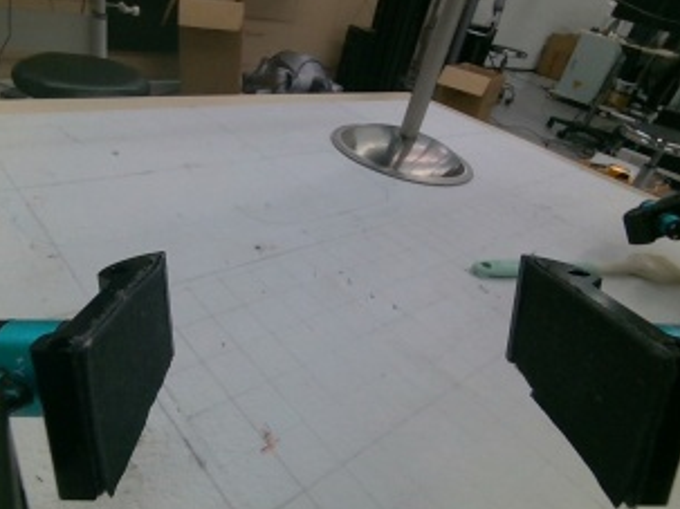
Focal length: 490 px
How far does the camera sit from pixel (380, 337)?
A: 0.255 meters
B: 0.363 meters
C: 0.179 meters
A

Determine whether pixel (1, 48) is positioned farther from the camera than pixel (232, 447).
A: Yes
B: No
A

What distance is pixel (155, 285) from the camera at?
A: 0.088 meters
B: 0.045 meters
A

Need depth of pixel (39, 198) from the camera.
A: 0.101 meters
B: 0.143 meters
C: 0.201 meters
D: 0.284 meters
D

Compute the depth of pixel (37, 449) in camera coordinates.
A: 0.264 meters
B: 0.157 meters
B

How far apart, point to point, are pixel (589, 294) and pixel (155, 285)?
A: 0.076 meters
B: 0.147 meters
A

